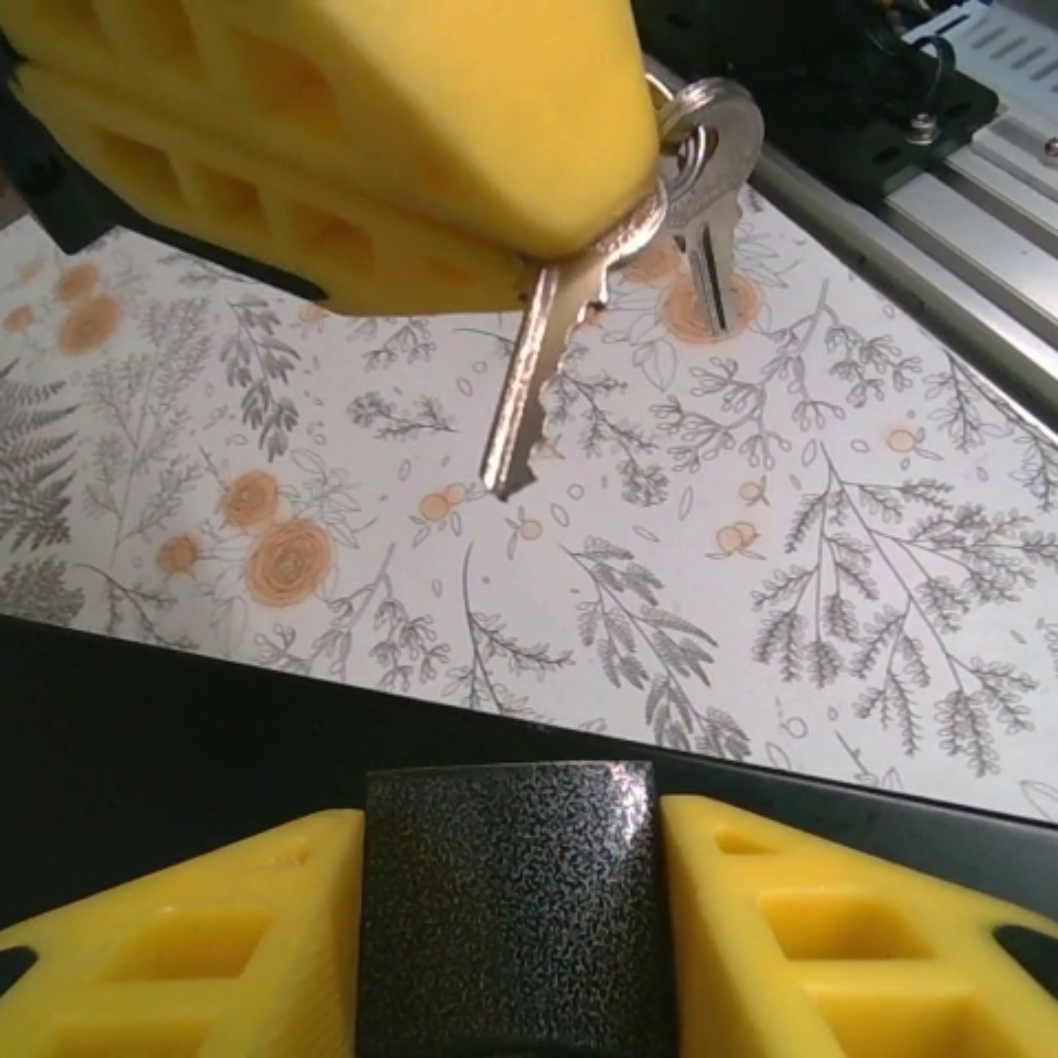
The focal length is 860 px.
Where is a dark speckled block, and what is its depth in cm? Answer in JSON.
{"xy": [514, 915], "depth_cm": 8.2}
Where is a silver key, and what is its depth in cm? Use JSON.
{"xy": [571, 285], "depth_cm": 7.7}
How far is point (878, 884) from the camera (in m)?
0.071
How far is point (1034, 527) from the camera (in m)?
0.275
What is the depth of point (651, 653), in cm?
29.3
